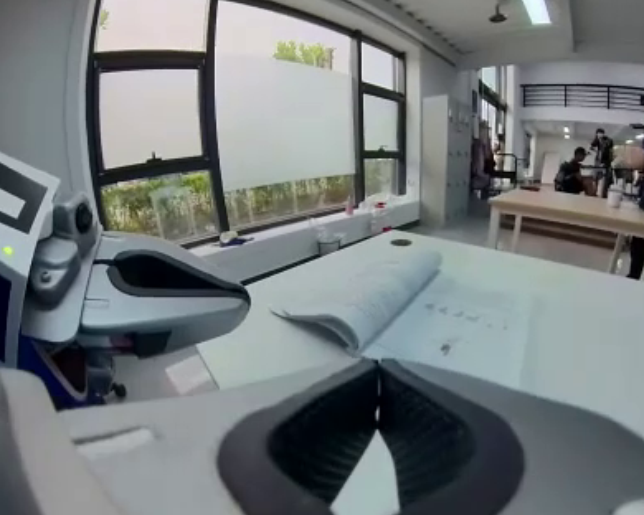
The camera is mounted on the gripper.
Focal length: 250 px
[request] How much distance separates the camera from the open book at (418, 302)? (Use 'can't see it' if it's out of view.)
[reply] roughly 0.36 metres
